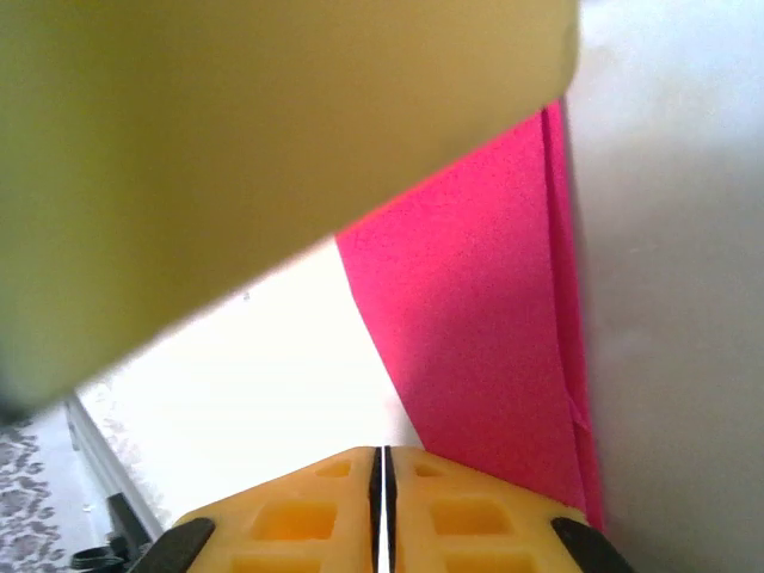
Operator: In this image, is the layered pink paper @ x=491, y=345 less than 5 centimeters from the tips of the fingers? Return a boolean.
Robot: true
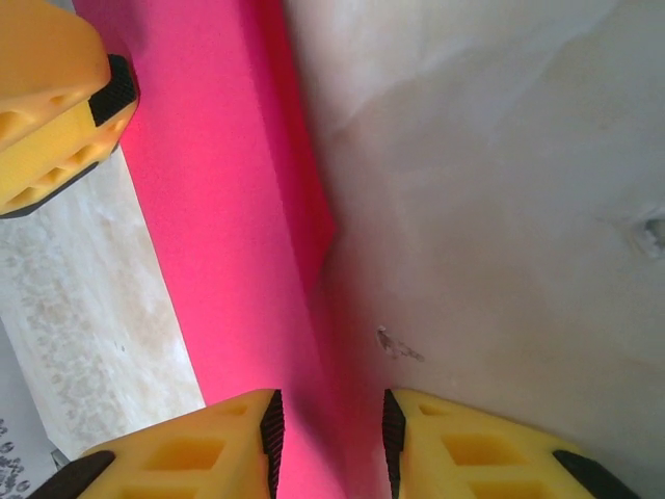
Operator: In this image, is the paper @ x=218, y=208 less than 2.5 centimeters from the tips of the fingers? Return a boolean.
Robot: false
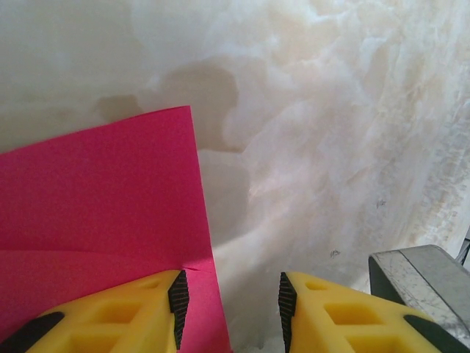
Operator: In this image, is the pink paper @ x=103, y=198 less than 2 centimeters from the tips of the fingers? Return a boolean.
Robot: false
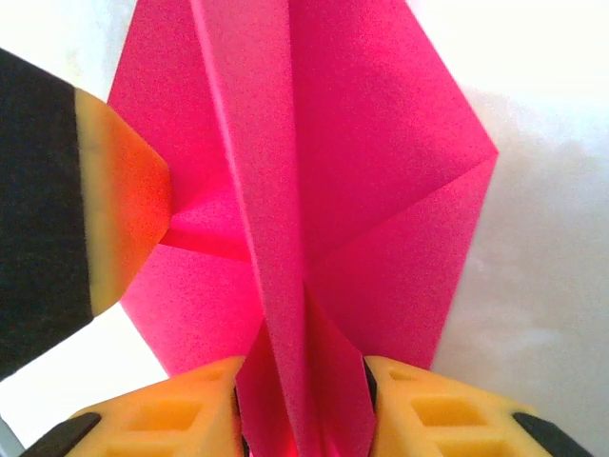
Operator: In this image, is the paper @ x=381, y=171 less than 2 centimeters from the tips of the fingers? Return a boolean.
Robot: false
